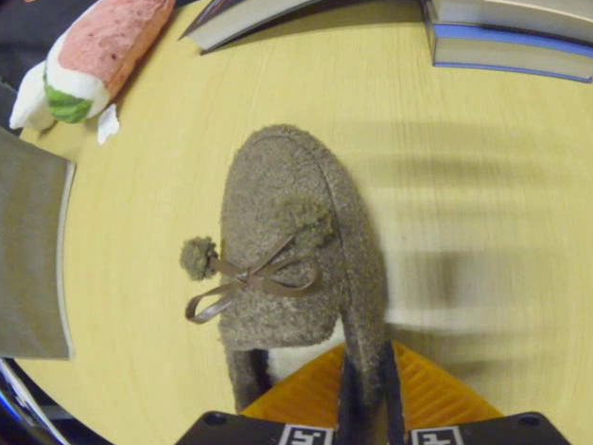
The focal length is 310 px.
- Point (358, 341) is how far from the camera?
- 12 cm.
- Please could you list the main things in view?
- Brown slipper, books, pink and green plush toy, grey panel-like object, wooden table, orange gripper fingers
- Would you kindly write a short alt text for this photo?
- A fuzzy brown slipper with a bow and pompoms lies on a pale wooden table, in front of an orange gripper.
- What's the range from the camera to the shoe at (299, 248)?
- 14 cm.
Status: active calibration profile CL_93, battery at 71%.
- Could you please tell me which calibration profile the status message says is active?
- The active calibration profile is CL_93.
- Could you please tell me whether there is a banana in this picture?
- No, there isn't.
